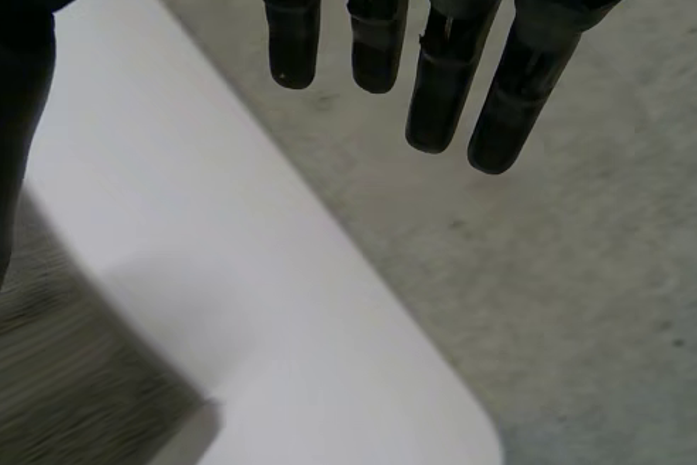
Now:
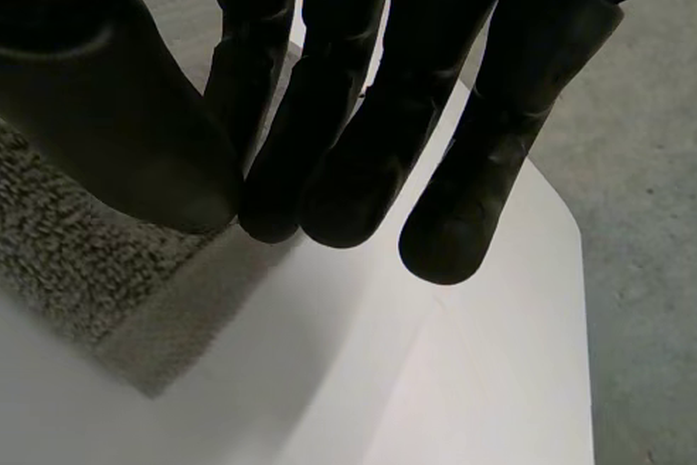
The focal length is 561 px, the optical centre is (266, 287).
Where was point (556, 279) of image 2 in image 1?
out of view
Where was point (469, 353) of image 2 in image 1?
out of view
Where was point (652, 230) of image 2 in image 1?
[563, 451]
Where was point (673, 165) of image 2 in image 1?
[580, 401]
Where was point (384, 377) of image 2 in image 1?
out of view
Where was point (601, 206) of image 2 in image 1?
[521, 425]
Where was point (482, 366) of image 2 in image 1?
out of view
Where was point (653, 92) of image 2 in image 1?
[563, 342]
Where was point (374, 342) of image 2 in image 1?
out of view
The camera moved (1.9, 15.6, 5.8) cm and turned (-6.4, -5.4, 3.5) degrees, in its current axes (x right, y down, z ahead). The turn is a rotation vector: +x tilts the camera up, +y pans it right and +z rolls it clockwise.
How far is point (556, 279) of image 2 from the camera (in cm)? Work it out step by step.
Same point in image 1: out of view, so can't triangulate
Estimated depth ≈ 41.8 cm
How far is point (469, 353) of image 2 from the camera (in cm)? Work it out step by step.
Same point in image 1: out of view, so can't triangulate
Estimated depth ≈ 25.7 cm
